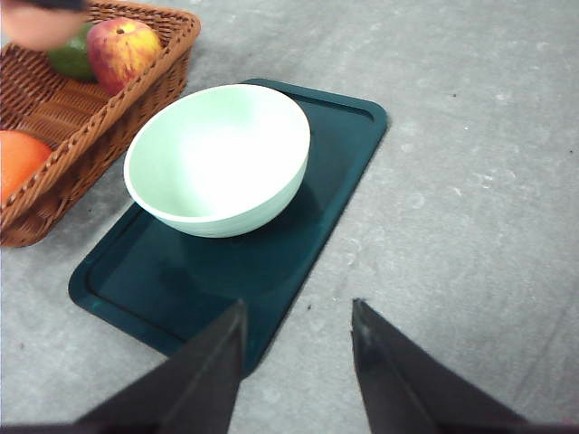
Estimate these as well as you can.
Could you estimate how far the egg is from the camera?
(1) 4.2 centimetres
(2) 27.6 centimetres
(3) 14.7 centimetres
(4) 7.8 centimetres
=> 2
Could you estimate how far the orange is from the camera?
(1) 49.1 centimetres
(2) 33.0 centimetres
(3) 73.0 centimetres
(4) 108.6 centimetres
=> 2
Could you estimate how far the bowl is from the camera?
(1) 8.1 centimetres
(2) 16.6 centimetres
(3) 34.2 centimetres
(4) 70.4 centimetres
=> 3
